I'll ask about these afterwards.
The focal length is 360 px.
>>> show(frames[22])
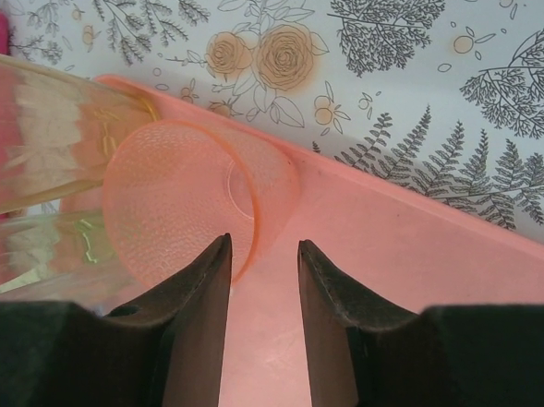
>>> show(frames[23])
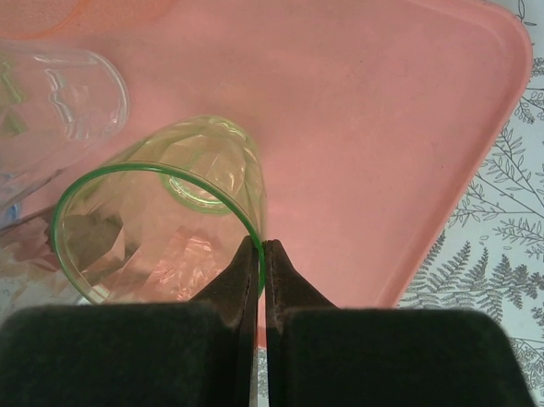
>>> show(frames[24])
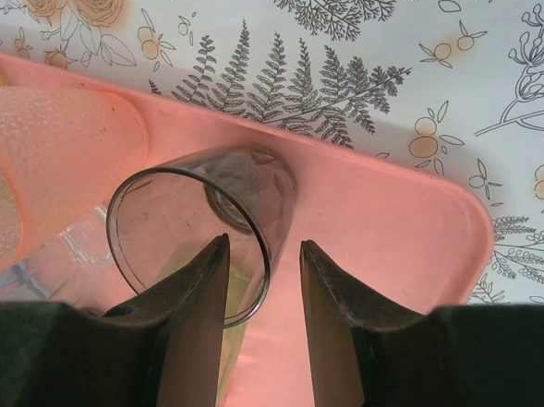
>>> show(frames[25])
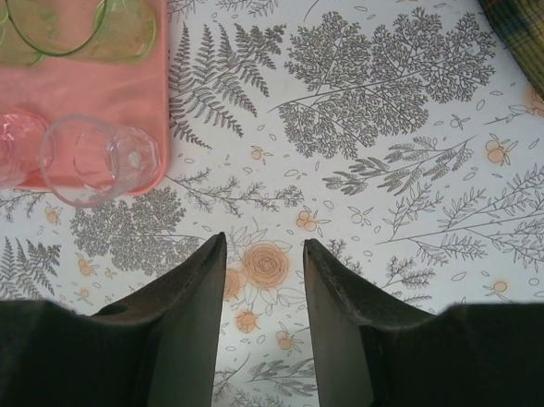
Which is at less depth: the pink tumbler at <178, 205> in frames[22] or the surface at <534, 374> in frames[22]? surface at <534, 374> in frames[22]
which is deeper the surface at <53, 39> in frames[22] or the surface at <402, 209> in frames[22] surface at <53, 39> in frames[22]
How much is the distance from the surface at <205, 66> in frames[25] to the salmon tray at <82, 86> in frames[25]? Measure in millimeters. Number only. 114
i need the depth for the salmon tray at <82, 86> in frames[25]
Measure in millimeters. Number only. 311
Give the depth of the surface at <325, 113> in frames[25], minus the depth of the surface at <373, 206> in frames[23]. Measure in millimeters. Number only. 37
